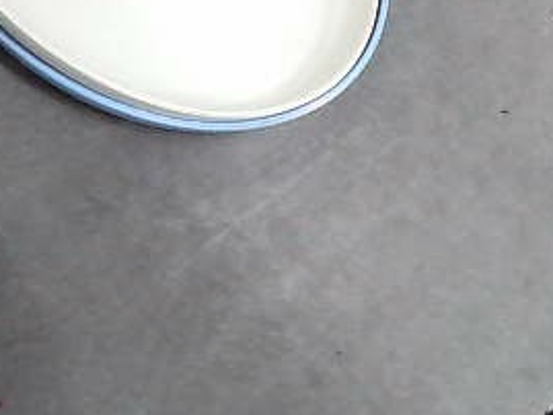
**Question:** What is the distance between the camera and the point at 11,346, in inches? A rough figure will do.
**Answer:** 12 in

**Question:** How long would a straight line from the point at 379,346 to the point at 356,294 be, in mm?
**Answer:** 22 mm

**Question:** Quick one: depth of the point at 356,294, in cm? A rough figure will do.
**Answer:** 38 cm

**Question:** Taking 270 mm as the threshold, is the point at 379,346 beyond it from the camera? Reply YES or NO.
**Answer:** YES

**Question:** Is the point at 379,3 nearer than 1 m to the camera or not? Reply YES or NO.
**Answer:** YES

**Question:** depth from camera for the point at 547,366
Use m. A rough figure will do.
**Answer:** 0.40 m

